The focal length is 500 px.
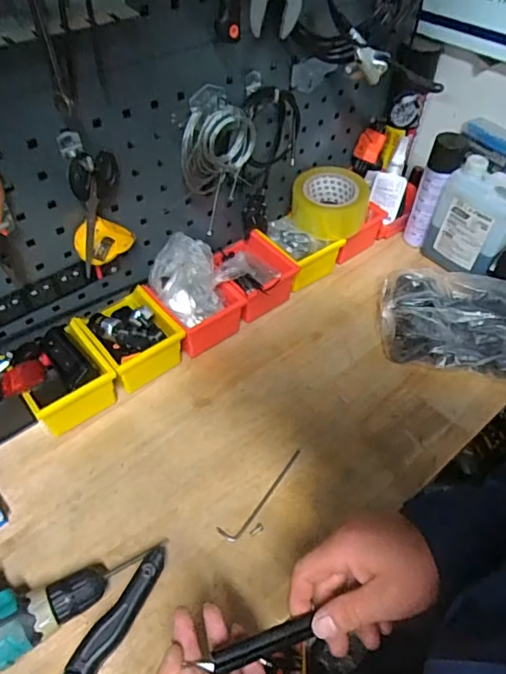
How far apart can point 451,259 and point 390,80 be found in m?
0.304

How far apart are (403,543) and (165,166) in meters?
0.535

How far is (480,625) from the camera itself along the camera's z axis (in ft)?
0.911

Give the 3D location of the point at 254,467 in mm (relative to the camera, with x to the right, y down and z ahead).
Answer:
(2, 163, 625)

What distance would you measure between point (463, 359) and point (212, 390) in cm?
35.3

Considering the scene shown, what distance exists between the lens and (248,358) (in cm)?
73.5

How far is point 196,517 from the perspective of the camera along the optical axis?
22.85 inches

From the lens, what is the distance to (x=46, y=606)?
1.559ft

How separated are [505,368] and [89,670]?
2.020ft

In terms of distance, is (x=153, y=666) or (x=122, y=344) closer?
(x=153, y=666)

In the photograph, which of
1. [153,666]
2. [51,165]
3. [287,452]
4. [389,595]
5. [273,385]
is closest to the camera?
[389,595]

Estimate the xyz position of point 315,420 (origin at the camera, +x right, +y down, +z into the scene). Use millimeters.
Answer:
(84, 111, 669)

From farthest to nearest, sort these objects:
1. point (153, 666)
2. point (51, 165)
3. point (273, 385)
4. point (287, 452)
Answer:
1. point (273, 385)
2. point (287, 452)
3. point (51, 165)
4. point (153, 666)

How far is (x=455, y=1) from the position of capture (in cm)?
73.0

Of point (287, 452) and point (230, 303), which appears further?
point (230, 303)

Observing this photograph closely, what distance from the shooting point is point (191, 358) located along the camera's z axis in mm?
725

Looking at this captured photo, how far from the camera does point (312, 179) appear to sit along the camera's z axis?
2.665ft

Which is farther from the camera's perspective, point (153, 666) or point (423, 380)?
point (423, 380)

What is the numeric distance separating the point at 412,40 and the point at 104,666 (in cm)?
92.2

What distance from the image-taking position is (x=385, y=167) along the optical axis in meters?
0.932

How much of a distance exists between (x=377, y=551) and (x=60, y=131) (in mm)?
510

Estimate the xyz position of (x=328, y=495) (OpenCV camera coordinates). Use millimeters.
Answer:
(91, 192, 605)

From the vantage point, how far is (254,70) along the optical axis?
0.658 m
